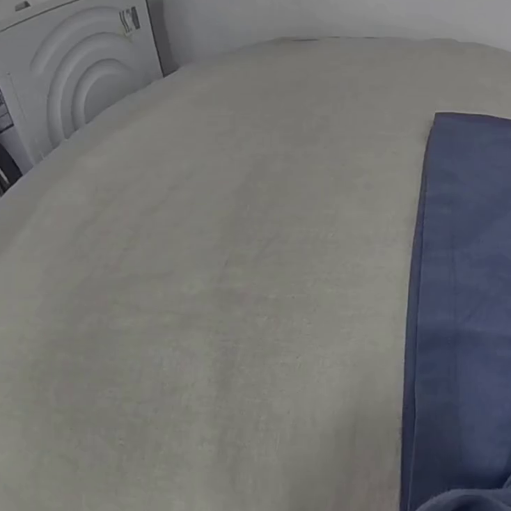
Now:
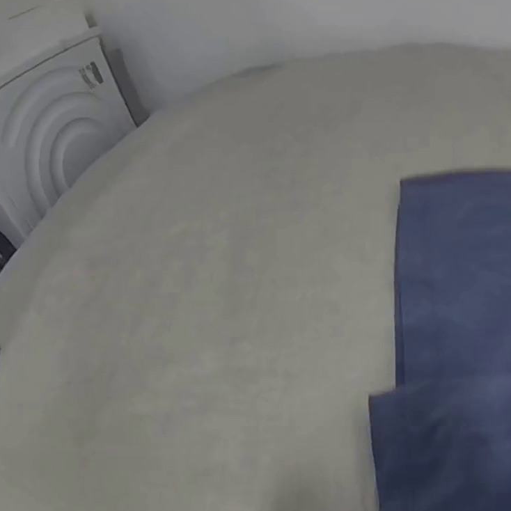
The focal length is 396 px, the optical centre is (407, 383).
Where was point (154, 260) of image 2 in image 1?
[161, 188]
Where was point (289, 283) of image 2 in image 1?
[296, 220]
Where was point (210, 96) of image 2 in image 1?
[243, 56]
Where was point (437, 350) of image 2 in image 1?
[440, 297]
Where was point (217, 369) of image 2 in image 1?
[206, 290]
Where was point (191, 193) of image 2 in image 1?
[210, 135]
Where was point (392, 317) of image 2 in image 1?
[397, 261]
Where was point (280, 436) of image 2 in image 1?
[260, 361]
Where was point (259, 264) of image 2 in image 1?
[267, 200]
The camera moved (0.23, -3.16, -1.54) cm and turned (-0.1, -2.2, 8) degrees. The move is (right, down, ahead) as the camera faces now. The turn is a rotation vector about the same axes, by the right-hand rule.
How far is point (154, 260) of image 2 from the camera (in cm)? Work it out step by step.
In image 1: (161, 188)
Lens distortion: too large to triangulate
Depth ~ 32.4 cm
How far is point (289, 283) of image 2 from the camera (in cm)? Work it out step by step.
In image 1: (296, 220)
Lens distortion: too large to triangulate
Depth ~ 27.6 cm
